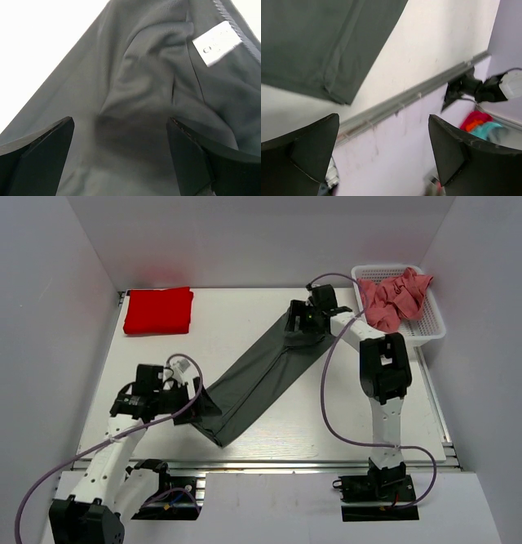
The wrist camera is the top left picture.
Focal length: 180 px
[request] Please determine whether point column 242, row 162 is closer to the camera than point column 74, row 37. Write 1 for yes and 0 for no.
[reply] 1
[request] I want to know how far point column 125, row 47 is from the camera. In cm, please. No need to be exact. Say it as you would aloud.
[reply] Seventeen centimetres
[request] Determine whether point column 83, row 56 is located at a distance greater than 8.8 centimetres from the camera. Write 1 for yes and 0 for no.
[reply] 1
[request] Point column 62, row 104 and point column 123, row 129: which is further from the camera?
[reply] Point column 62, row 104
[request] What's the depth to point column 259, row 153? In cm, please. No need to be exact. Say it as you would aloud.
[reply] Fourteen centimetres
